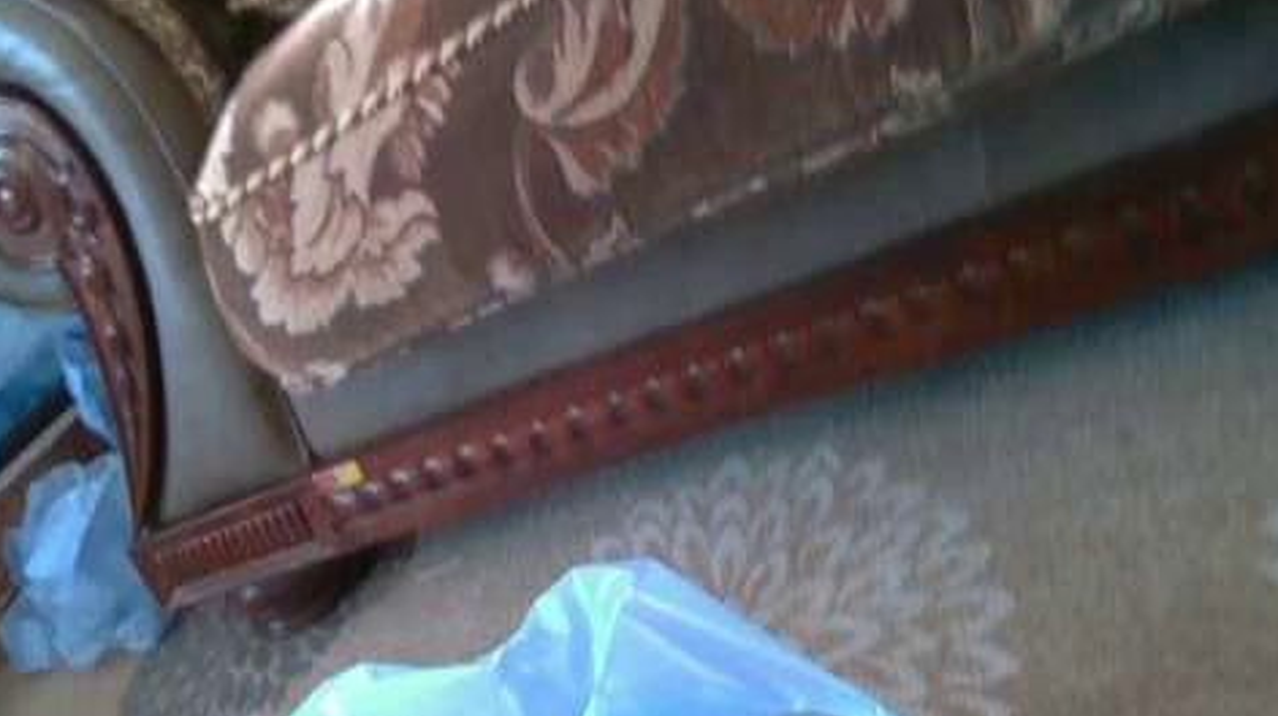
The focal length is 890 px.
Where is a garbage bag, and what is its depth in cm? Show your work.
Position in the image: (82, 603)
Opposite edges: (39, 478), (91, 663)
Apparent size = √((91 − 39)² + (663 − 478)²) = 192 px
Actual size ≈ 26.9 cm
Distance = focal length × actual size / apparent size = 890 × 26.9 / 192 = 124.7 cm
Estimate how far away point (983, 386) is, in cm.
82.6
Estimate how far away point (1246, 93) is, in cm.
63.8
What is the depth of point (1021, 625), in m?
0.65
